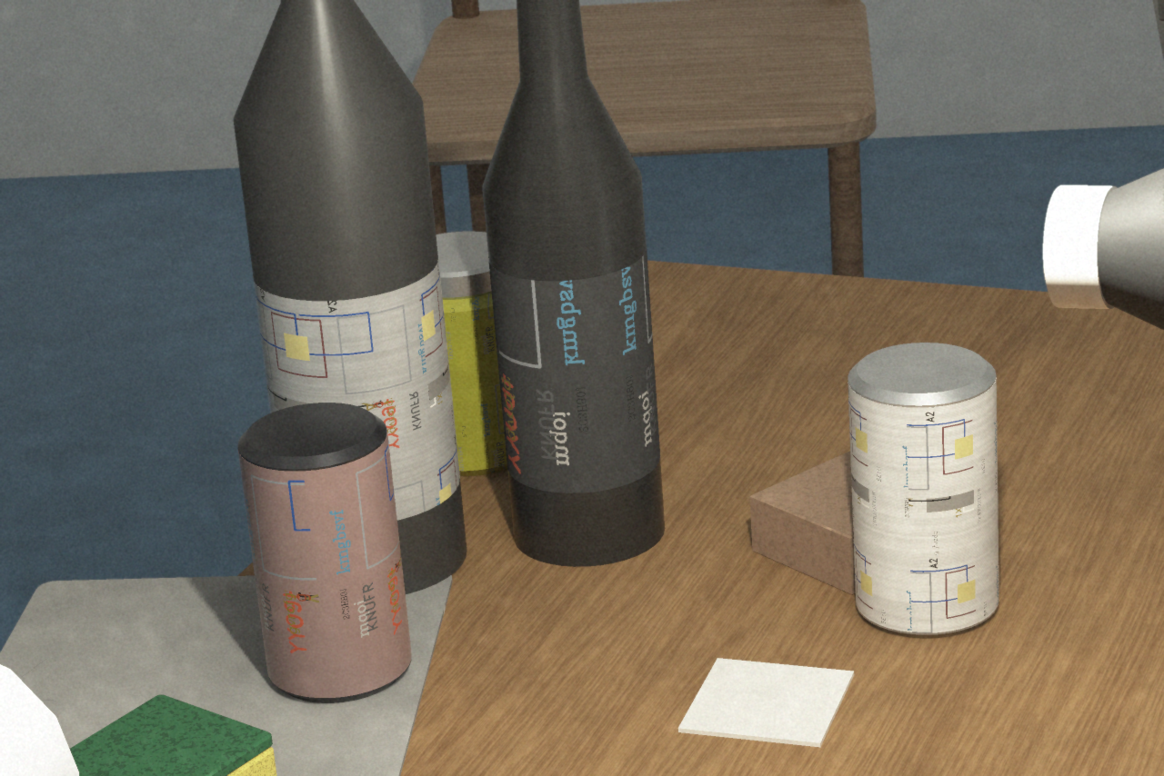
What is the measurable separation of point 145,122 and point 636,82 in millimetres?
1471

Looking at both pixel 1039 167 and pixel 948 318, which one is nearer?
pixel 948 318

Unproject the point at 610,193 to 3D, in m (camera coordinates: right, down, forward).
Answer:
(0.013, -0.091, 1.273)

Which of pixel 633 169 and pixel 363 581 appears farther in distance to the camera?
pixel 633 169

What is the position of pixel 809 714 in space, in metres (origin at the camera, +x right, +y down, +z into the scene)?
(0.099, 0.142, 1.190)

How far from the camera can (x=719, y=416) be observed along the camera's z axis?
1494mm

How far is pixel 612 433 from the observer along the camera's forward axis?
1.315 meters

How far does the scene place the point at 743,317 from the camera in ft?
5.326

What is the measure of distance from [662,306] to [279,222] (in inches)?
17.35

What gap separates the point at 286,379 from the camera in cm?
128.6

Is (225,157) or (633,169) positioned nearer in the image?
(633,169)

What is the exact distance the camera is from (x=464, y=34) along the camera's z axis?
2.765 metres

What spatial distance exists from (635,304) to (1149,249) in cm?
66.7

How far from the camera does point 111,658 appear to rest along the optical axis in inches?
50.52

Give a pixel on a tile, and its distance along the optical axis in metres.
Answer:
[767, 702], 1.202 metres

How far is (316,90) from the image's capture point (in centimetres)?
122.9

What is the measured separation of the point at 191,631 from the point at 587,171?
0.289 m

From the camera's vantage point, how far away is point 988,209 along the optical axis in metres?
3.519
